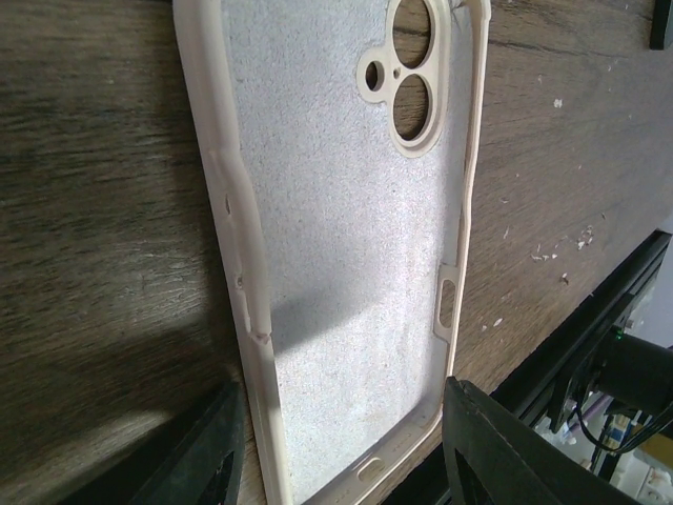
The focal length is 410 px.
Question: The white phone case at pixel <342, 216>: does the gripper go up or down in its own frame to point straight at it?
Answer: up

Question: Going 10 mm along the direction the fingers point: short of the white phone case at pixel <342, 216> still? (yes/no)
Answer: yes

